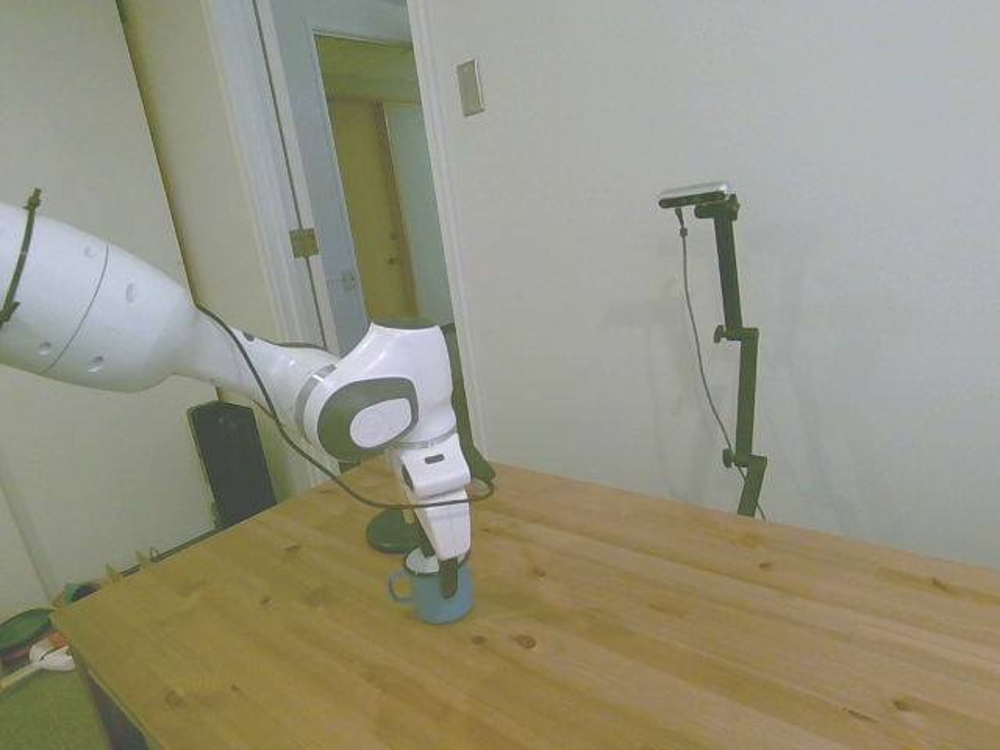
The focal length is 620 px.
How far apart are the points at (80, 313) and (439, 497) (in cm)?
37.2
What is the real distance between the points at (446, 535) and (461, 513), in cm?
2.8
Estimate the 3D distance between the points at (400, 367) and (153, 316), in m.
0.238
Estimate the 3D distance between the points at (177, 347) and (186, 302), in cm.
3.8
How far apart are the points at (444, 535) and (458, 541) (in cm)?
1.9
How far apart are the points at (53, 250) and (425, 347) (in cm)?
32.6
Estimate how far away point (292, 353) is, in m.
0.673
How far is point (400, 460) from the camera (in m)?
0.679
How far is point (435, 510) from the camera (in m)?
0.654
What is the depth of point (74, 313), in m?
0.415
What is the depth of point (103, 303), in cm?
42.9
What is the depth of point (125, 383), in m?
0.465
